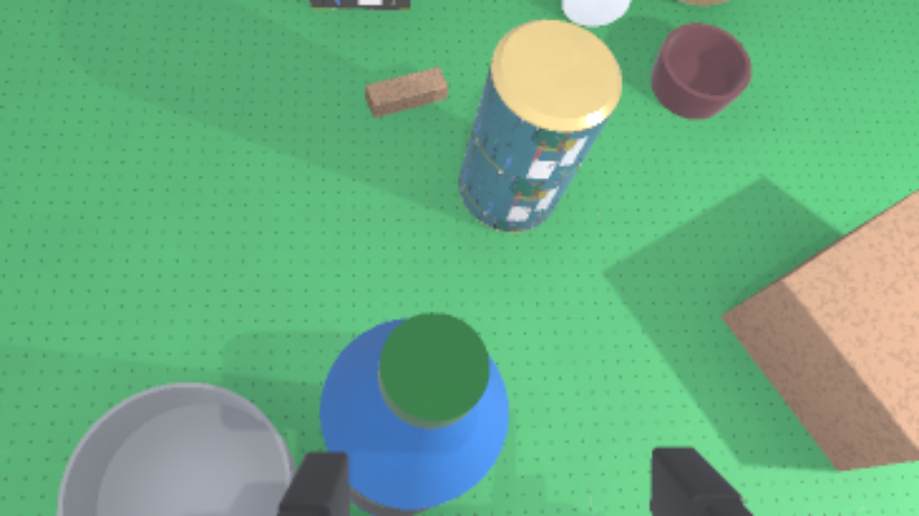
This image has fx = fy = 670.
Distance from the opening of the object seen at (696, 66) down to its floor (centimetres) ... 2.3 centimeters
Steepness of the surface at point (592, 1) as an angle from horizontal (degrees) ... 90°
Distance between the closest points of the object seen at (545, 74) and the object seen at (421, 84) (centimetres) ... 4.5 centimeters
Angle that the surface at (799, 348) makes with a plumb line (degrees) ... 0°
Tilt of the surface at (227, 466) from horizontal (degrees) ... 0°
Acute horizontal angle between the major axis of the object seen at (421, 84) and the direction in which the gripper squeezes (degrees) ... 21°
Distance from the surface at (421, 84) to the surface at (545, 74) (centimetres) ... 13.8 centimeters
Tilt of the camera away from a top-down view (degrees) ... 25°
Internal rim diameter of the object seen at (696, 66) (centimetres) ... 5.7 centimeters
